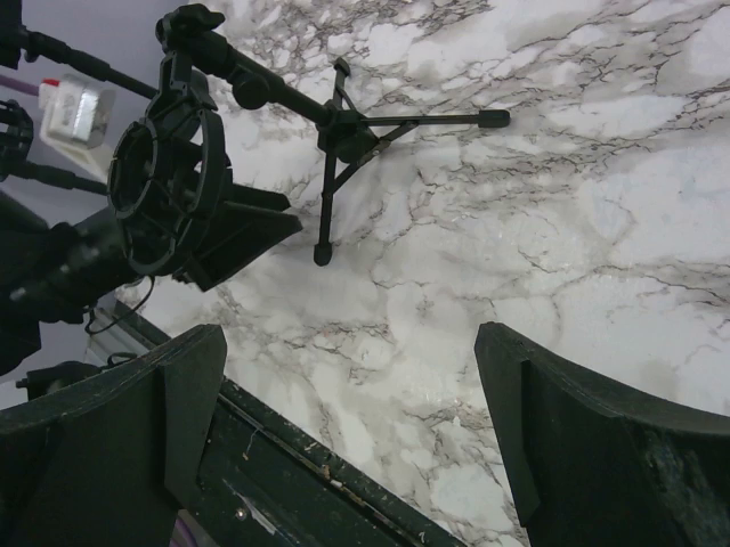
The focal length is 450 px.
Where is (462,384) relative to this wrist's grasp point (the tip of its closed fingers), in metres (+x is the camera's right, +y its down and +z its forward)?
(0.072, 0.056, 0.162)

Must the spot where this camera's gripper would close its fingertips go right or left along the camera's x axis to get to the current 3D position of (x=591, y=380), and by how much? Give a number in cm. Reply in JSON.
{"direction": "right", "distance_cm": 5.3}

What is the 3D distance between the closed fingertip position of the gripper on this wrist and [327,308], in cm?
25.7

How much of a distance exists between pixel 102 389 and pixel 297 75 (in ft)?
1.514

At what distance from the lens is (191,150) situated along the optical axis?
0.762ft

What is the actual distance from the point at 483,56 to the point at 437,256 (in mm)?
157

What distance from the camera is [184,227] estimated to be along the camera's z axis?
0.221m

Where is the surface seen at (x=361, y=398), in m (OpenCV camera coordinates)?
(-0.006, 0.100, 0.366)

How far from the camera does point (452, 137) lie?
13.59 inches

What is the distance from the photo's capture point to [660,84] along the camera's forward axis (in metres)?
0.258

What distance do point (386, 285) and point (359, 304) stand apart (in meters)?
0.031

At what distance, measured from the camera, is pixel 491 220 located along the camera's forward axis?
1.033 feet

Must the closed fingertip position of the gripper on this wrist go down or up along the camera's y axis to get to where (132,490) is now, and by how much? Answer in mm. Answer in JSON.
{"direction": "down", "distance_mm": 25}

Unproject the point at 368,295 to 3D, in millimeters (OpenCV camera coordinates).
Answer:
(1, 17, 376)

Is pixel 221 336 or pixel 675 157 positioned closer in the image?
pixel 221 336

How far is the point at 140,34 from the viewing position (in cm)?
69.4

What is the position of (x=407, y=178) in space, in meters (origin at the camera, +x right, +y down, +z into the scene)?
(0.033, -0.080, 0.367)

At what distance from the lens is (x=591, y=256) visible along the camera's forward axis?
0.885 feet

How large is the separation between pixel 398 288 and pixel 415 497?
154 millimetres

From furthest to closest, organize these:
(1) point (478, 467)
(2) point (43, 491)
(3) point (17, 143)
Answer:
1. (3) point (17, 143)
2. (1) point (478, 467)
3. (2) point (43, 491)

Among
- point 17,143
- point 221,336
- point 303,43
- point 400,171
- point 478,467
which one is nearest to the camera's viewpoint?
point 221,336

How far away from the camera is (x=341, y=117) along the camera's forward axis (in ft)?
1.080

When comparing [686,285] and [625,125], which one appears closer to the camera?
[686,285]

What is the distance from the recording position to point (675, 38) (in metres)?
0.257

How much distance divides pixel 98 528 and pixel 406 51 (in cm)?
39.9

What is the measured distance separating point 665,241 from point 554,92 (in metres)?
0.123

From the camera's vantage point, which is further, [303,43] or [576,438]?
[303,43]
